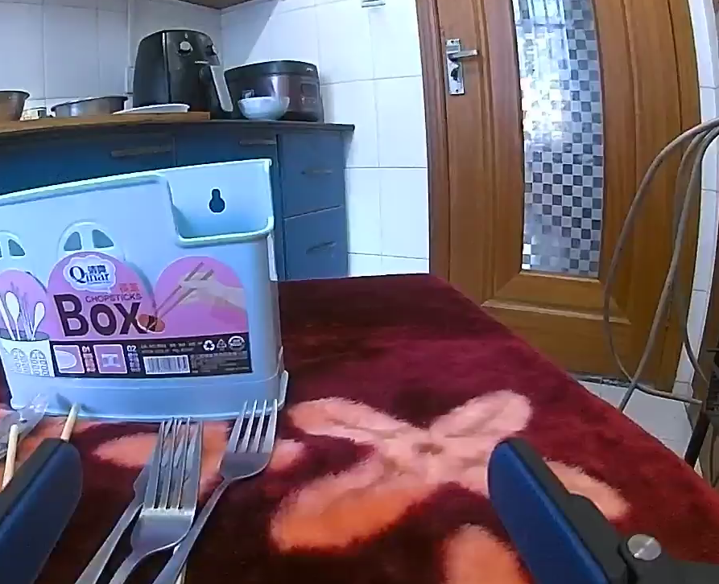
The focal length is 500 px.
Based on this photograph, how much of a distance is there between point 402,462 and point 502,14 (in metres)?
1.48

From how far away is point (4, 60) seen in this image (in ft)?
3.11

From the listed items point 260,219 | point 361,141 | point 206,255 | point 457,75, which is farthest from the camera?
point 361,141

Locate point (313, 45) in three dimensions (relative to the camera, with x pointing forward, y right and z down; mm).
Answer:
(1576, -136, -864)

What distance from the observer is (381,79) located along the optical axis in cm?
152.4

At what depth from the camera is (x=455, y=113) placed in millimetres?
1449

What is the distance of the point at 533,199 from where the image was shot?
1.43m

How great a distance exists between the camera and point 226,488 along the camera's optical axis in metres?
0.19

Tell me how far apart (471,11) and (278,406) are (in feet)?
4.80

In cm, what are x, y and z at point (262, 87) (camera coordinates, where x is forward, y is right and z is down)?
(140.8, -28.0, -63.2)

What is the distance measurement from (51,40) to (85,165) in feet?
2.28

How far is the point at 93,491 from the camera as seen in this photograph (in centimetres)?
18.3

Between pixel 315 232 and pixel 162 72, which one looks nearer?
pixel 162 72

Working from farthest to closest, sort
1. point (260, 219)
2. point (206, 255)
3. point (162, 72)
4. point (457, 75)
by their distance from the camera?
point (457, 75) → point (162, 72) → point (260, 219) → point (206, 255)

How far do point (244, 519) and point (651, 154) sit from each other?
57.97 inches

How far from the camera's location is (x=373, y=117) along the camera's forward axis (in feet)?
5.16

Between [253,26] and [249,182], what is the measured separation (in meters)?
1.67

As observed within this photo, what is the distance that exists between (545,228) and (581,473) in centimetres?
135.9

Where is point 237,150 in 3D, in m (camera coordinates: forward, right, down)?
(1.130, -0.285, -0.344)

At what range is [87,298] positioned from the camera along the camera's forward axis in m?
0.24

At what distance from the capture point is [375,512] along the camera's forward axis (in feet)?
0.58

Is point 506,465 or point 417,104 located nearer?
point 506,465

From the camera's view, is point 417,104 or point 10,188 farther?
point 417,104
